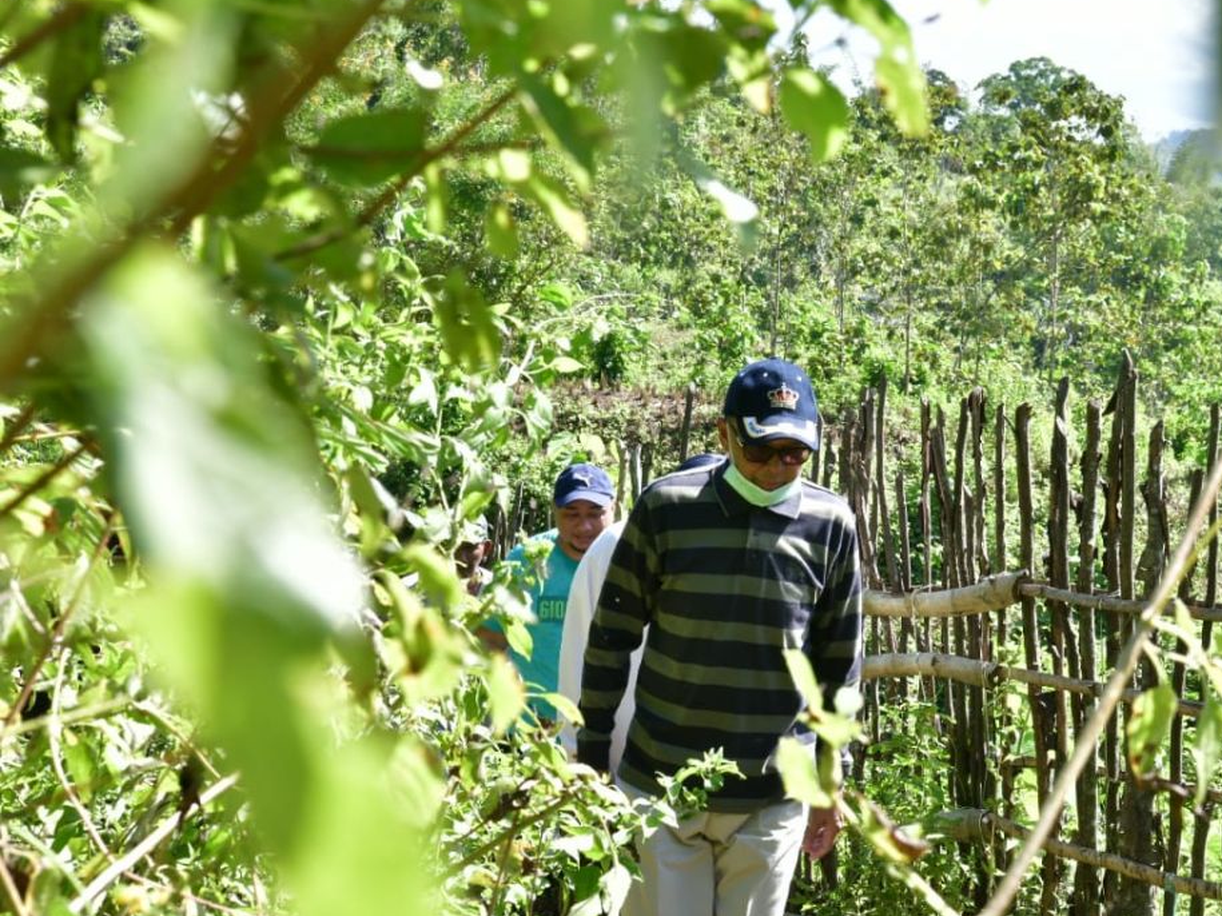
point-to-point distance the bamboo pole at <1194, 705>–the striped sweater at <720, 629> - 1.12 meters
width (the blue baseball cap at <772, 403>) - 0.17 meters
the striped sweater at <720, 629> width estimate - 0.53 meters
